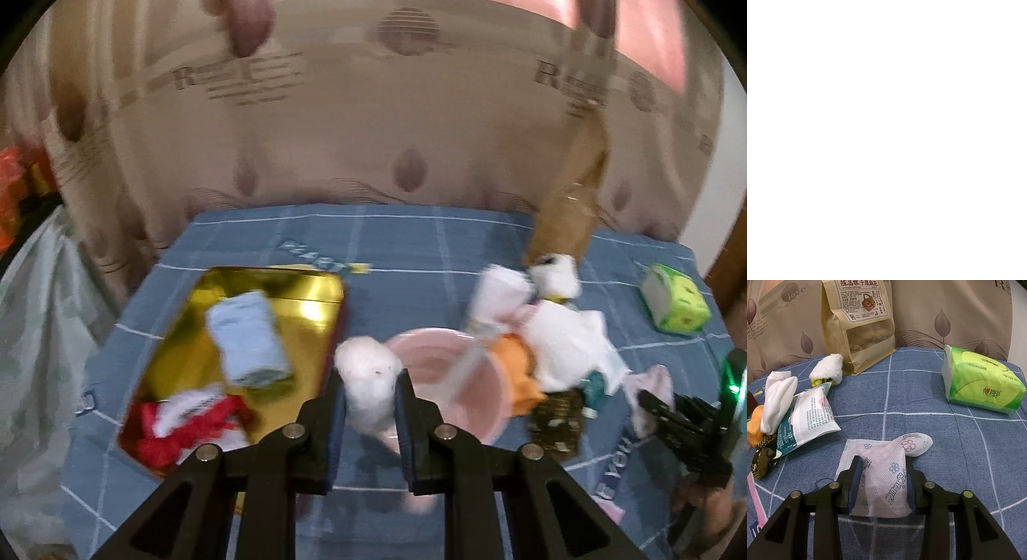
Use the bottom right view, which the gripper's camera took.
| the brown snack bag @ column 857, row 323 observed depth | 19 cm. |
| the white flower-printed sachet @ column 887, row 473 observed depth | 9 cm. |
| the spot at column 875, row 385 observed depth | 22 cm. |
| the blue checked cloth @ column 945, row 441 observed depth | 14 cm. |
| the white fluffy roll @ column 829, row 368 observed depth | 20 cm. |
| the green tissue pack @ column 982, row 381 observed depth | 14 cm. |
